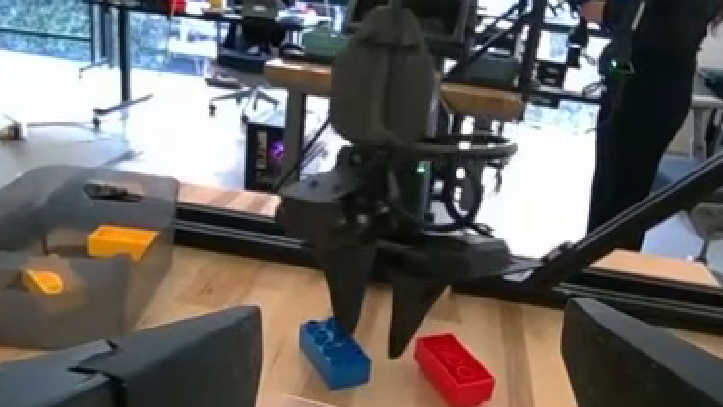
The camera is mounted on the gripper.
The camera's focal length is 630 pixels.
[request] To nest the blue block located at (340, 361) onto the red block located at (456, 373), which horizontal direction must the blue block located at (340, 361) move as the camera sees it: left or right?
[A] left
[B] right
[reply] [B] right
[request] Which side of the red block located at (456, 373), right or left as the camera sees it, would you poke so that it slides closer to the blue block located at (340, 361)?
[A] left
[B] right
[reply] [B] right
